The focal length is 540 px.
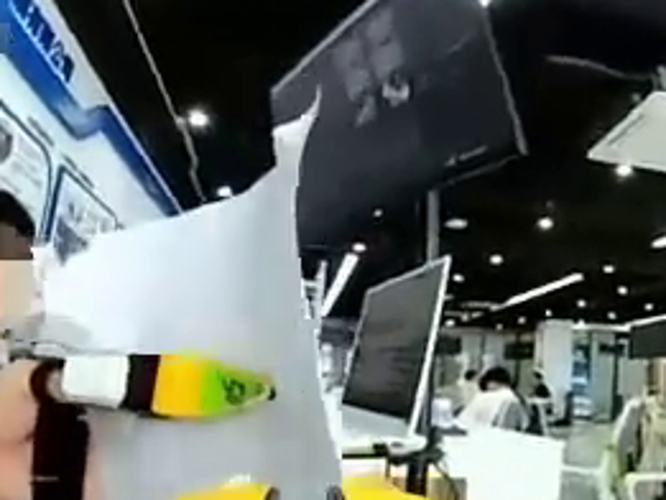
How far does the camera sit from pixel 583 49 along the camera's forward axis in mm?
2747

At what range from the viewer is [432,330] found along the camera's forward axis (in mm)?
677

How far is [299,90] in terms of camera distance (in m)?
1.06

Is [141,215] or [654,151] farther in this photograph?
[141,215]

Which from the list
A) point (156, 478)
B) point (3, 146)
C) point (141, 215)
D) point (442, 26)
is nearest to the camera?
point (156, 478)

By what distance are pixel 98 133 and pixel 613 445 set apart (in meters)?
3.24

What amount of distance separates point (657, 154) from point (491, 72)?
3127 mm

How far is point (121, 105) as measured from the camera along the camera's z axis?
3382 millimetres

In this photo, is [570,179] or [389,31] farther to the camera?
[570,179]

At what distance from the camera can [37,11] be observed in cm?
201.3

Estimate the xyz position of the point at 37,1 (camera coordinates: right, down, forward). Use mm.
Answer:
(-1340, -1144, 1992)

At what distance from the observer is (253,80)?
343.5cm

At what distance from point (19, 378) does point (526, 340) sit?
5.89m

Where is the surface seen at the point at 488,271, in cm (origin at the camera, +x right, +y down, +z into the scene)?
(161.2, 22.6, 539.6)

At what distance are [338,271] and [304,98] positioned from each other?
4189mm

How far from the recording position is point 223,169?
4.78 meters

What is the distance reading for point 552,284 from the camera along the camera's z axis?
519.5 cm

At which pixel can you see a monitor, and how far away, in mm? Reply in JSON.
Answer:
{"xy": [391, 353], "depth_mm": 800}
